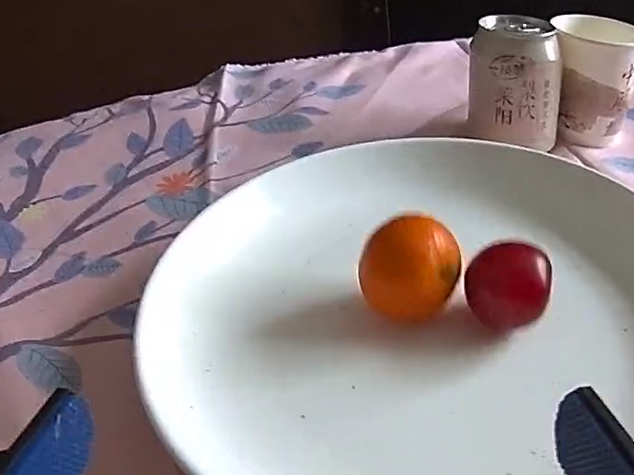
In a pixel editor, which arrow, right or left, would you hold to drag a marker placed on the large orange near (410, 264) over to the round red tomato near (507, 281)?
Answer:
right
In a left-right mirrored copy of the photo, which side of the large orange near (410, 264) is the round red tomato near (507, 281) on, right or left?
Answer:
left
